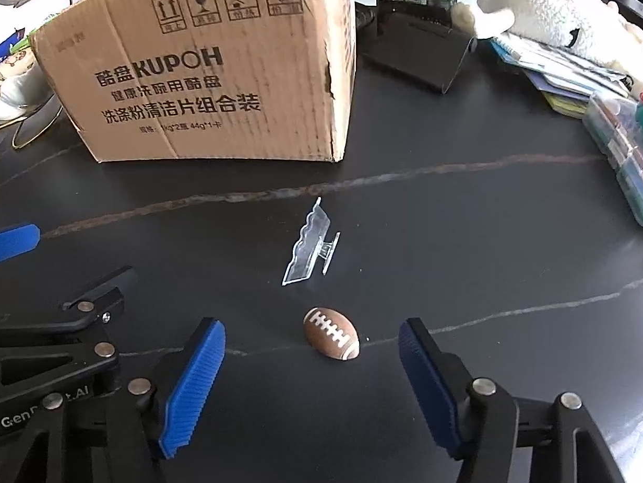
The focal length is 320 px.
### To centre the cardboard box at 215,66 in the shot, which way should the camera pan, left or right?
A. left
B. right
A

### Would the cardboard box at 215,66 have to move leftward in the picture to reach its centre?
A. yes
B. no
B

